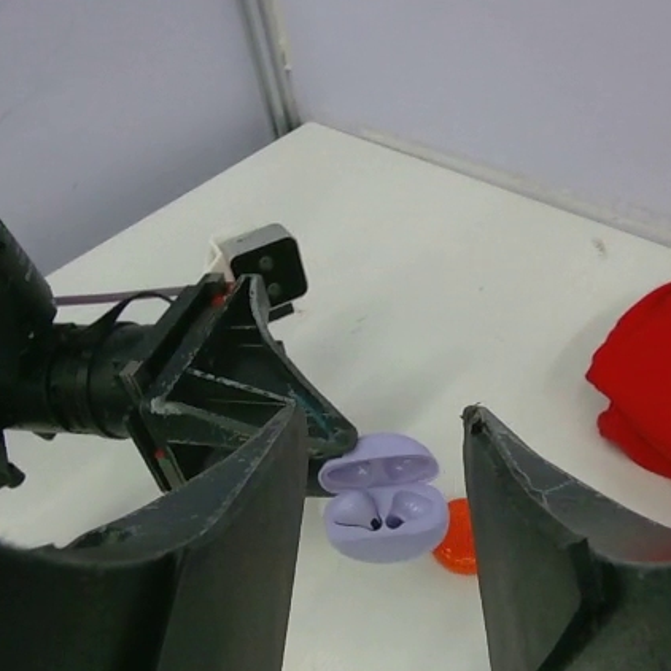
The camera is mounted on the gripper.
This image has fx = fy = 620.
> Would turning the camera right swing it away from or toward the red disc?
toward
> Which fits the blank to make this true, closer to or farther from: 'the lilac earbud located at (355, 508) is ___ the camera than the red disc'?
closer to
> First claim: the red disc is not nearer the camera than the lilac earbud located at (355, 508). Second claim: the lilac earbud located at (355, 508) is not nearer the camera than the red disc. Which is accurate, the first claim or the second claim?
the first claim
